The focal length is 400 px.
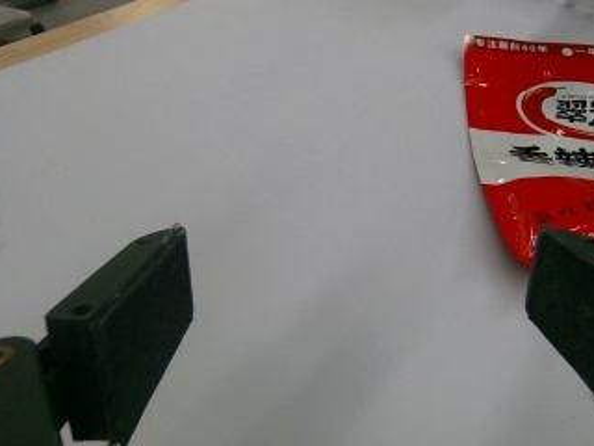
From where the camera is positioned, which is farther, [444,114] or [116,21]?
[116,21]

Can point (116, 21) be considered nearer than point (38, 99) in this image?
No

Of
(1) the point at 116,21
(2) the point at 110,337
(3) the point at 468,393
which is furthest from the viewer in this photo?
(1) the point at 116,21

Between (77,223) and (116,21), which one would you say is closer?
(77,223)

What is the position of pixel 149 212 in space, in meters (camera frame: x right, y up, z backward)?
(-0.083, 0.006, -0.230)

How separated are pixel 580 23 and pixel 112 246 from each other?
418 millimetres

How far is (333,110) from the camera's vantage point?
28.0 cm

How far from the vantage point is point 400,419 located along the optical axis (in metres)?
0.157

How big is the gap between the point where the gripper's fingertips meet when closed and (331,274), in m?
0.088

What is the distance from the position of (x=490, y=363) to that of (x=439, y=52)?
0.830ft

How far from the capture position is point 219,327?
0.607ft

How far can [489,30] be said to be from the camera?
0.342 m

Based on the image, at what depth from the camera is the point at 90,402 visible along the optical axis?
6.6 centimetres

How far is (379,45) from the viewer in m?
0.333

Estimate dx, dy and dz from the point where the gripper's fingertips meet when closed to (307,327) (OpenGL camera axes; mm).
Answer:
(-10, -40, -70)

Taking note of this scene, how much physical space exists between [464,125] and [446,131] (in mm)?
15

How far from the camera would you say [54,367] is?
65 millimetres

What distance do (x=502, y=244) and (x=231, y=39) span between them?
27.5 cm

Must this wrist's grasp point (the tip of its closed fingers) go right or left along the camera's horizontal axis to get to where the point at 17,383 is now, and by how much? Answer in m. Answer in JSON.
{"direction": "left", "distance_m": 0.054}

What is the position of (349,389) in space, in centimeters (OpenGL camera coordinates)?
(2.2, -6.9, -16.5)

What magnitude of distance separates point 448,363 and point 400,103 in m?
0.184

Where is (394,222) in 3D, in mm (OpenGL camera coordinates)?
(53, 1, -217)

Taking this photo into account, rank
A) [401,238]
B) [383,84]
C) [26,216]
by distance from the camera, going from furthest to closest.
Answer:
[383,84]
[26,216]
[401,238]

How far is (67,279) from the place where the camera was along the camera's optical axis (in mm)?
205

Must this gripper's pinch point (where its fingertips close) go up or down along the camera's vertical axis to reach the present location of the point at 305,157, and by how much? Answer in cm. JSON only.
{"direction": "up", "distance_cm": 4.9}

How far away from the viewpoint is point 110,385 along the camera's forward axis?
6.6cm

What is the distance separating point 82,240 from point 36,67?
0.647 ft
